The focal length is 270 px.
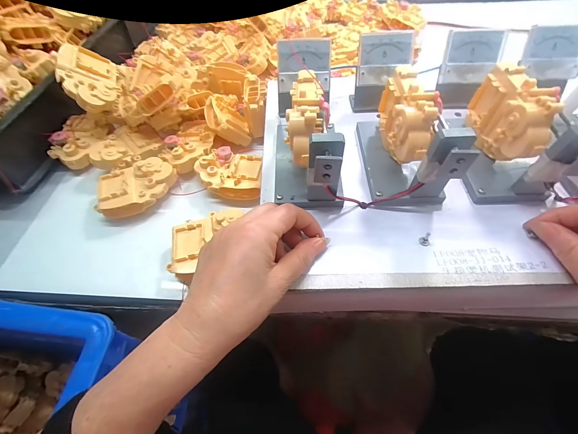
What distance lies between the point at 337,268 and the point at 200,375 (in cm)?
13.1

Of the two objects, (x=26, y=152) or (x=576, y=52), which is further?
(x=26, y=152)

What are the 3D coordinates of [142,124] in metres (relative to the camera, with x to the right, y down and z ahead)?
(-0.225, -0.141, 0.414)

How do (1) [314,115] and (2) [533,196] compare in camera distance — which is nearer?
(1) [314,115]

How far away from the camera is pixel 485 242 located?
0.245 metres

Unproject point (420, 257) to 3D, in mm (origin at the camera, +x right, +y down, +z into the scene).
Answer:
(116, 36, 239)

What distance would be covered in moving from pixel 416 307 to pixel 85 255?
0.401 meters

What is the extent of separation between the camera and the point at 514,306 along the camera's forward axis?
0.270m

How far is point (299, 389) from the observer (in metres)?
0.823

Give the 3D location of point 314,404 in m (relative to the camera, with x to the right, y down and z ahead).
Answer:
(0.076, 0.566, 0.816)

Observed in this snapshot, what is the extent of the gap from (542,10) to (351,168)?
78.4 cm

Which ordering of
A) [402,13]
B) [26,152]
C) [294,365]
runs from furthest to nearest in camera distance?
[294,365], [402,13], [26,152]

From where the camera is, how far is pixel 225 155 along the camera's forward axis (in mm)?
365

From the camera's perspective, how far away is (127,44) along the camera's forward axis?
0.539 meters

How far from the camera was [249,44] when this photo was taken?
534mm

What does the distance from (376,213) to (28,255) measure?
41.7cm

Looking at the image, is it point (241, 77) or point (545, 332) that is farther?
point (241, 77)

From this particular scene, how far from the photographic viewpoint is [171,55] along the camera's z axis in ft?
1.539

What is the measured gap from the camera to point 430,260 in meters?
0.237

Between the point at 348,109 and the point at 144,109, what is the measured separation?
279 millimetres

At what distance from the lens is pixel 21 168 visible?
36.9 centimetres

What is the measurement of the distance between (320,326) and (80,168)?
75.0 centimetres

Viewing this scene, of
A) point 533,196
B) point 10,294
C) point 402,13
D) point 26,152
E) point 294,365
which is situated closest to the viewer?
point 533,196
